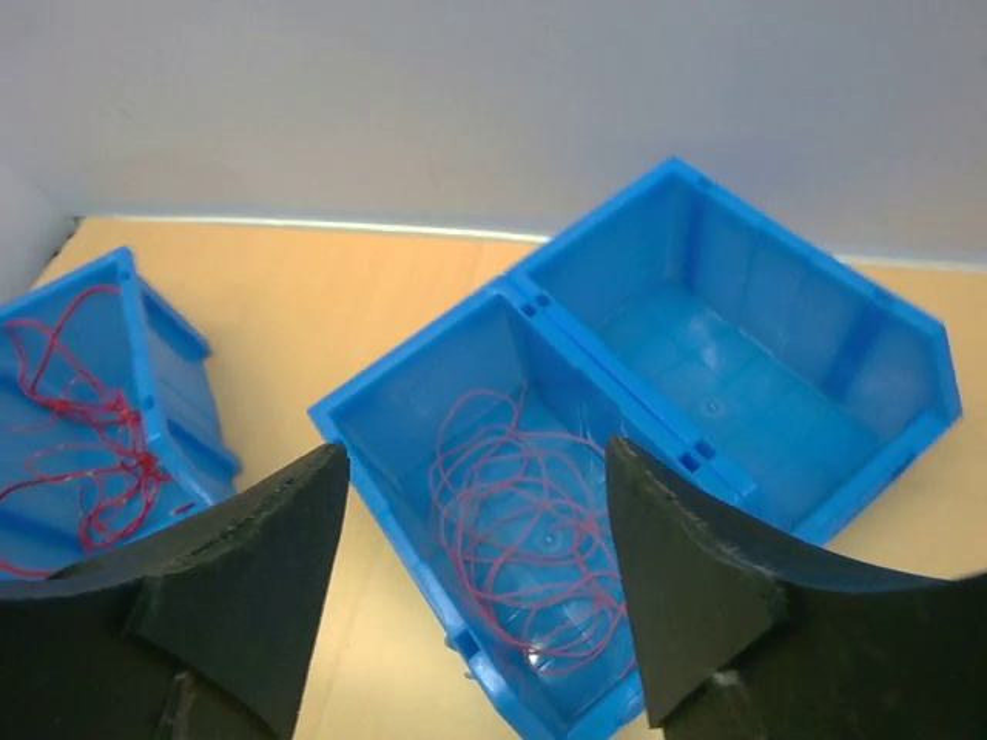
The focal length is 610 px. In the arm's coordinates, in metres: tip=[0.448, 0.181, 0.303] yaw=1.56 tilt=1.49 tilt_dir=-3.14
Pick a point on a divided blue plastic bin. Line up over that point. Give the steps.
Divided blue plastic bin: pixel (676, 324)
Spot straight below the gripper: (579, 662)
Error right in the picture ≈ 0.096 m
Error up in the picture ≈ 0.233 m
Picture right, in the arm's axes = (cos(yaw), sin(yaw)) = (cos(1.56), sin(1.56)) = (0.011, 1.000)
Picture up, in the arm's axes = (-sin(yaw), cos(yaw)) = (-1.000, 0.011)
Move = error right × picture right + error up × picture up = 0.096 × (0.011, 1.000) + 0.233 × (-1.000, 0.011) = (-0.232, 0.099) m
New position = tip + move = (0.448, 0.181) + (-0.232, 0.099) = (0.216, 0.280) m
Length of the move = √((-0.232)² + 0.099²) = 0.252 m
Already lined up (within 0.02 m)? 0.252 ≥ 0.02, so no
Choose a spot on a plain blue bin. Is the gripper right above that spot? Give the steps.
Plain blue bin: pixel (776, 361)
Spot straight below the gripper: (579, 662)
Error right in the picture ≈ 0.160 m
Error up in the picture ≈ 0.190 m
Picture right, in the arm's axes = (cos(yaw), sin(yaw)) = (cos(1.56), sin(1.56)) = (0.011, 1.000)
Picture up, in the arm's axes = (-sin(yaw), cos(yaw)) = (-1.000, 0.011)
Move = error right × picture right + error up × picture up = 0.160 × (0.011, 1.000) + 0.190 × (-1.000, 0.011) = (-0.188, 0.162) m
New position = tip + move = (0.448, 0.181) + (-0.188, 0.162) = (0.260, 0.343) m
Length of the move = √((-0.188)² + 0.162²) = 0.248 m
Lined up (within 0.02 m)? 0.248 ≥ 0.02, so no
